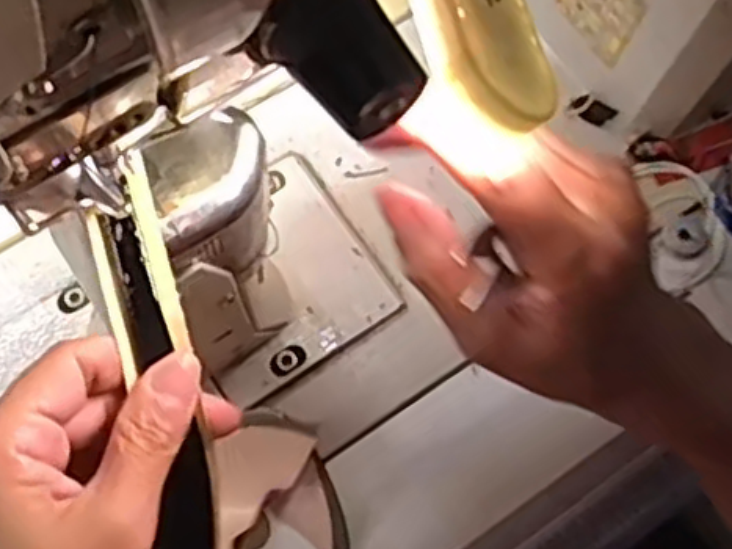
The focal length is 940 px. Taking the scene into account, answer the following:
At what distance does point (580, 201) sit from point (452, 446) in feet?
0.691

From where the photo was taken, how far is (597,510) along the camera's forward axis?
44.2cm

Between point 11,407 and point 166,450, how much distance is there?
0.045 meters

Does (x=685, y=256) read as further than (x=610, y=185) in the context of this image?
Yes

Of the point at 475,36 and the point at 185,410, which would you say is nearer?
the point at 475,36

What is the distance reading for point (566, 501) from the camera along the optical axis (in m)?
0.435

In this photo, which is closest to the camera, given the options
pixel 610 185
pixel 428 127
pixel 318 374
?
pixel 428 127

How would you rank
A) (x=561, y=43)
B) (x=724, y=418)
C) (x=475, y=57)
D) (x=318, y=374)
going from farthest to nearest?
(x=561, y=43) > (x=318, y=374) > (x=724, y=418) > (x=475, y=57)

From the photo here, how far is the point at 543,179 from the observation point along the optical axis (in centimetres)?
25.1

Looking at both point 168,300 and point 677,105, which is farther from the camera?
point 677,105

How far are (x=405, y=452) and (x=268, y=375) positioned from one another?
0.242 feet

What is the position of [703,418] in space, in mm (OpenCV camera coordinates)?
(111, 47, 318)

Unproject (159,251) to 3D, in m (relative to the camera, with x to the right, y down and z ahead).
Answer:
(-0.064, -0.007, 0.290)

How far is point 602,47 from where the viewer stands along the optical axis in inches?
18.87

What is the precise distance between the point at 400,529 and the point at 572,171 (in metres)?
0.228

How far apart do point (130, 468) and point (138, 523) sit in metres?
0.015

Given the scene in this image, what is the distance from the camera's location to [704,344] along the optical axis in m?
0.314

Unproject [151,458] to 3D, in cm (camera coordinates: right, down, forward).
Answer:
(-6.2, 5.3, 26.9)

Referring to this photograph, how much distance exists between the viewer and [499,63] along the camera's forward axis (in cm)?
22.1

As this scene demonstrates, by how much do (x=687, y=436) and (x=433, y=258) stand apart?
0.114m

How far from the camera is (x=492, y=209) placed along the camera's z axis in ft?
0.821

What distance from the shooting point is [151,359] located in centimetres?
28.6

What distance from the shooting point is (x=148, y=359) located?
286 millimetres
